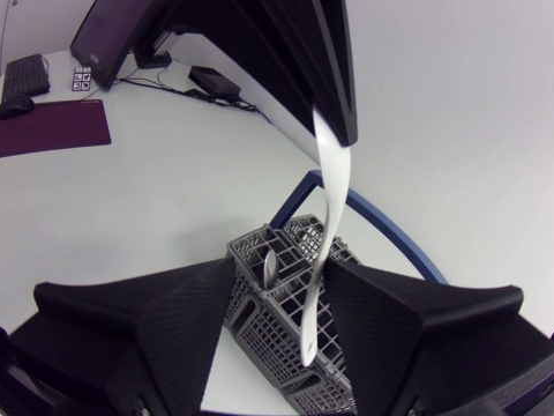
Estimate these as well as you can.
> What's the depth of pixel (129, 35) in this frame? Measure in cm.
I'd estimate 54.6 cm.
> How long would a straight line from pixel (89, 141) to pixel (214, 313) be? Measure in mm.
roughly 533 mm
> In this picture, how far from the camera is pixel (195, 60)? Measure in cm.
Pixel (195, 60) sits about 117.3 cm away.
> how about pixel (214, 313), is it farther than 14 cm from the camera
No
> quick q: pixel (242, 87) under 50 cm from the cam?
No
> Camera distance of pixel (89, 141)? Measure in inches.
That's 17.2 in.
